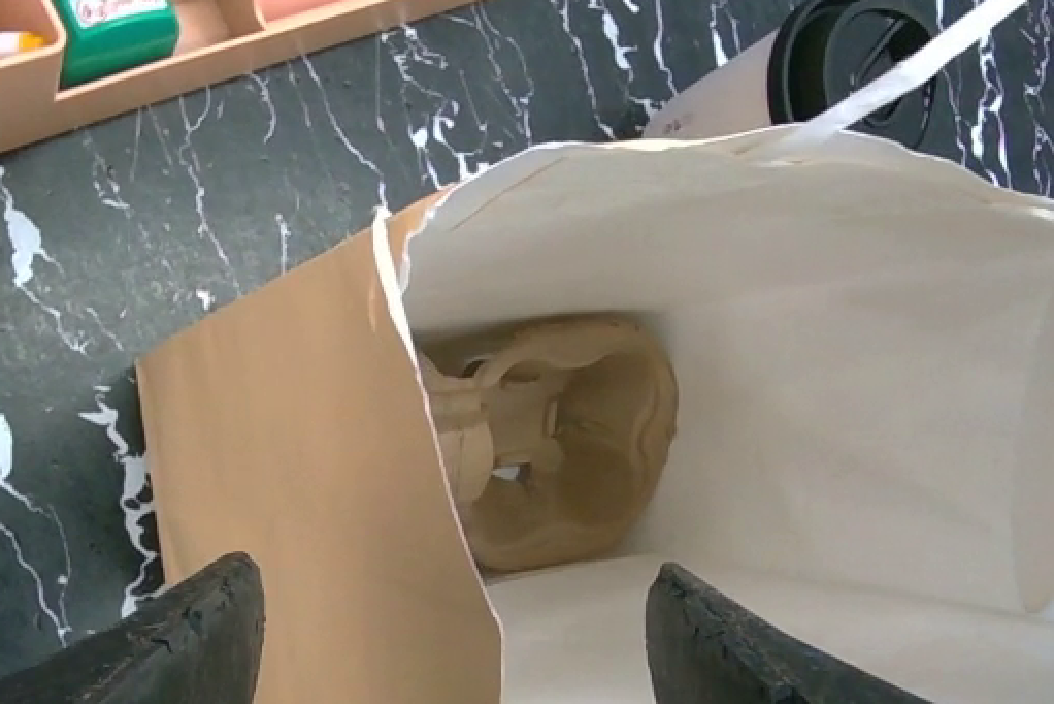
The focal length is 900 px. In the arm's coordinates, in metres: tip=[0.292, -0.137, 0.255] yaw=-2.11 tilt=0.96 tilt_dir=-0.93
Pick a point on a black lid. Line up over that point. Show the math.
Black lid: pixel (848, 34)
Going straight down, the gripper lands at: (175, 495)
Error right in the image ≈ 0.240 m
Error up in the image ≈ 0.187 m
Image right, in the arm's axes = (cos(yaw), sin(yaw)) = (cos(-2.11), sin(-2.11)) = (-0.513, -0.858)
Image up, in the arm's axes = (-sin(yaw), cos(yaw)) = (0.858, -0.513)
Move = error right × image right + error up × image up = 0.240 × (-0.513, -0.858) + 0.187 × (0.858, -0.513) = (0.037, -0.302) m
New position = tip + move = (0.292, -0.137) + (0.037, -0.302) = (0.329, -0.439) m
Distance to move = √(0.037² + (-0.302)²) = 0.304 m
Lined up before moving (within 0.02 m)? 0.304 ≥ 0.02, so no
